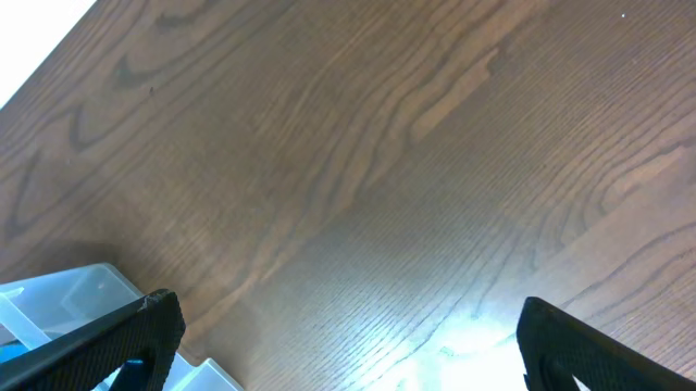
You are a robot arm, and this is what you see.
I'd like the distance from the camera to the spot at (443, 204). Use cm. 36.0 cm
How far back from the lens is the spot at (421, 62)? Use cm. 35.1 cm
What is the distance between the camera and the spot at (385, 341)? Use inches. 14.9 in
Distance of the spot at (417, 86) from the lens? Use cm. 35.3 cm
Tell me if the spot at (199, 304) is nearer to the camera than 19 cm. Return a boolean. False
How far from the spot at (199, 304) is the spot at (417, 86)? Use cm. 33.7 cm
